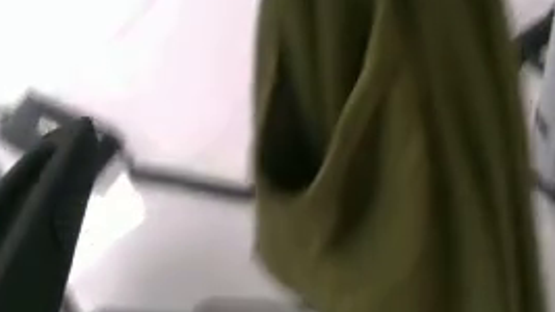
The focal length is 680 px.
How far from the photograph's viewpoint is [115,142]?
1.119 metres

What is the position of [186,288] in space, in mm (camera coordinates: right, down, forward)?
(-129, 186, 955)

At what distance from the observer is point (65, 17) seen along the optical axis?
1313 millimetres

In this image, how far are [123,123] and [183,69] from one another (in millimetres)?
141

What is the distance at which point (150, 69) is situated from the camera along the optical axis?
119.4 cm

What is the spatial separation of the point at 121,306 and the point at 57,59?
20.58 inches

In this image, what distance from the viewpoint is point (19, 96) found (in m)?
1.217

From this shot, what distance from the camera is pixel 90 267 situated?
3.297 ft

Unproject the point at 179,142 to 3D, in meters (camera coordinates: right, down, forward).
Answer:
(-0.157, -0.023, 1.095)

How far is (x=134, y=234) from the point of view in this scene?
1.022 metres

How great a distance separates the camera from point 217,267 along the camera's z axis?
3.149 feet

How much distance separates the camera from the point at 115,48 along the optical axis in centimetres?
123.9

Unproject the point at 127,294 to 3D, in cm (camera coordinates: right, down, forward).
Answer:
(-21.4, 19.8, 97.0)

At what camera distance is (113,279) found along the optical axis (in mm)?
988
